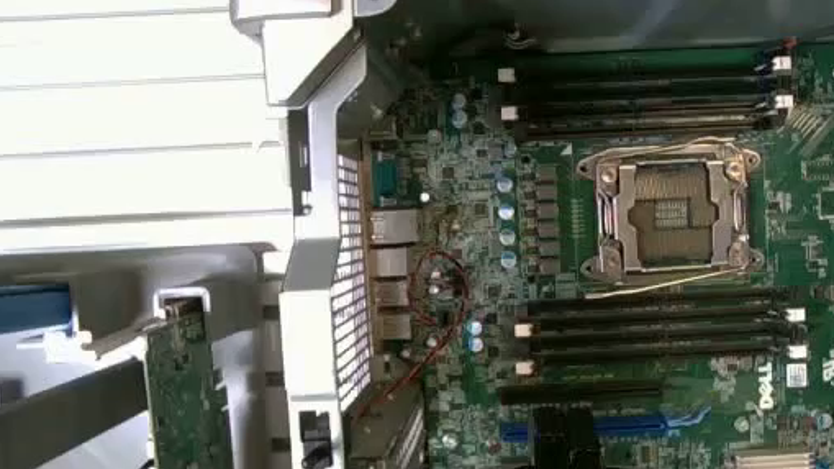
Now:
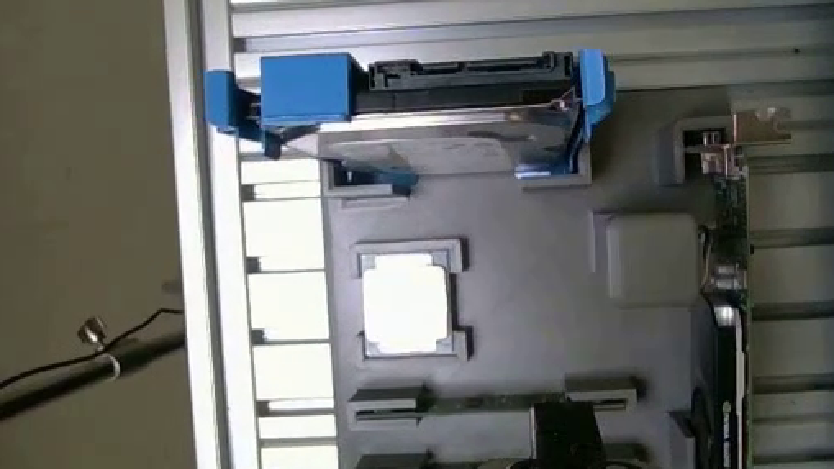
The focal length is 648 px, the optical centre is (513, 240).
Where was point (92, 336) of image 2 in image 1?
out of view
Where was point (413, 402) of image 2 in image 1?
out of view
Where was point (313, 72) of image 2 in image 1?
out of view
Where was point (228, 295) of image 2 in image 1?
out of view
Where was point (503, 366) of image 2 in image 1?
out of view
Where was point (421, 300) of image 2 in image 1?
out of view
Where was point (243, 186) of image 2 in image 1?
out of view
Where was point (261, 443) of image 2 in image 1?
out of view
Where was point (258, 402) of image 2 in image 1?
out of view
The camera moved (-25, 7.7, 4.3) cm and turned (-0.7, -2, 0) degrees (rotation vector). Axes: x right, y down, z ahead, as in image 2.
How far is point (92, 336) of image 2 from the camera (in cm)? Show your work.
Same point in image 1: out of view, so can't triangulate
Depth ≈ 54.5 cm
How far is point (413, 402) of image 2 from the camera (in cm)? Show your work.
Same point in image 1: out of view, so can't triangulate
Depth ≈ 31.9 cm
